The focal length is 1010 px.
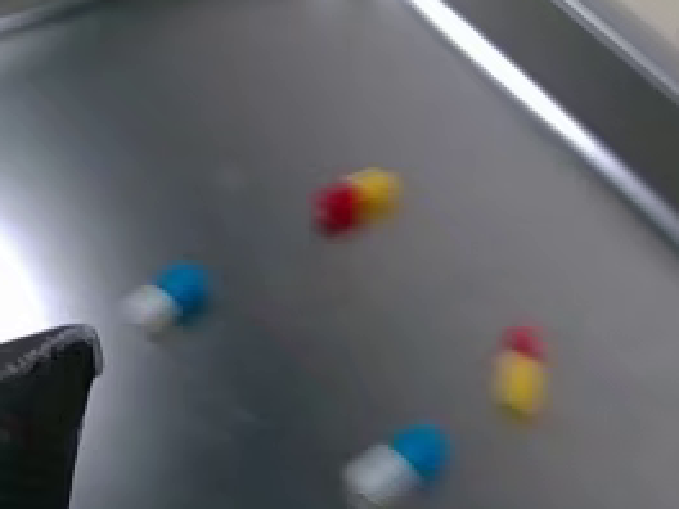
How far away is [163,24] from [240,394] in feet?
0.446

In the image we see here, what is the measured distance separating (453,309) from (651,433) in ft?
0.168

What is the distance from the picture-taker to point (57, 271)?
23.6 cm

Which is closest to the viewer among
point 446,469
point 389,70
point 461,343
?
point 446,469

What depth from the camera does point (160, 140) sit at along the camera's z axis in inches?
10.56

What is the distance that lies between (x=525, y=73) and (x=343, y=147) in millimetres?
58

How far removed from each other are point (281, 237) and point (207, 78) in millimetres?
66

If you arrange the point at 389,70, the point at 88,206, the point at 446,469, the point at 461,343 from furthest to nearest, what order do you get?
the point at 389,70 > the point at 88,206 > the point at 461,343 > the point at 446,469

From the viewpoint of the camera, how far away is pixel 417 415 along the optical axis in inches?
8.32

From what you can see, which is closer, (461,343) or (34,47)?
(461,343)

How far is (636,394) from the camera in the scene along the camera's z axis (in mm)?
216

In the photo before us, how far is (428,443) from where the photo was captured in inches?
8.06

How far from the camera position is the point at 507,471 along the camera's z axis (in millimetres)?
203

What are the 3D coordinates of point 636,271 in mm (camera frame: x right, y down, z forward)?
(71, 4, 239)

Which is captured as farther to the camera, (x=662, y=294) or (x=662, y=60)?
(x=662, y=60)

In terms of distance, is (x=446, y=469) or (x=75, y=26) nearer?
(x=446, y=469)

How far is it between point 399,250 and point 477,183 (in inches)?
1.22

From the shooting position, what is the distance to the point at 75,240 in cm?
24.3

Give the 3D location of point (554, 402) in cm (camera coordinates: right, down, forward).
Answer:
(4.6, 3.2, 21.4)

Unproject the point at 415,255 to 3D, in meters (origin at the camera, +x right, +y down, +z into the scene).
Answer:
(0.018, 0.000, 0.242)

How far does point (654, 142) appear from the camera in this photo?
0.829 feet

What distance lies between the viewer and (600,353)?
22.3 centimetres
